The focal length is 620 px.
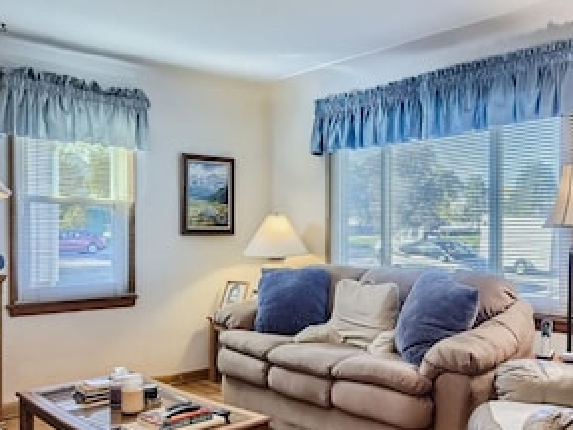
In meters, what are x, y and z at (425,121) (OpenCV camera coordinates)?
(0.91, -0.60, 3.93)

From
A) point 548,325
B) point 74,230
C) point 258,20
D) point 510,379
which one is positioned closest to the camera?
point 510,379

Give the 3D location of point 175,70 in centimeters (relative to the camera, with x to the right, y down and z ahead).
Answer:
(-82, -110, 478)

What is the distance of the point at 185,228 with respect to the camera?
4.80 meters

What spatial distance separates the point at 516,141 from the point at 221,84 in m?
2.48

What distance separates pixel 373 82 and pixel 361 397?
2.35 m

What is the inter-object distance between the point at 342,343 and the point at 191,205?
74.7 inches

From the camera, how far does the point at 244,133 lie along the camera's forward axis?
517cm

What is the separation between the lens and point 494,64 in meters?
3.52

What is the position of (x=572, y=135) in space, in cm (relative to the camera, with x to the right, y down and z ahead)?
(155, -43, 322)

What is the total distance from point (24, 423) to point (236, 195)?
2.59 m

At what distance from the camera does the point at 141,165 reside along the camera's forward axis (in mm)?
4592

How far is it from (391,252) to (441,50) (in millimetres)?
1413

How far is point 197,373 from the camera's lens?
4.83 metres

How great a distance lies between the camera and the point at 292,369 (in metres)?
3.27

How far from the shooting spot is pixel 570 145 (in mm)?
3231

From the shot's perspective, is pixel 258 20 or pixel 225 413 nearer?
pixel 225 413

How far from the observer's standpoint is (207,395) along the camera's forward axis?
14.4 ft

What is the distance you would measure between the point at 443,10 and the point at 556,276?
163 centimetres

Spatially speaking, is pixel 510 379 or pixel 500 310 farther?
pixel 500 310

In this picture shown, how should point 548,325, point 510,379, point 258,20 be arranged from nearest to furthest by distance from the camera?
point 510,379
point 548,325
point 258,20

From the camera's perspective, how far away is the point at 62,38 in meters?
4.09
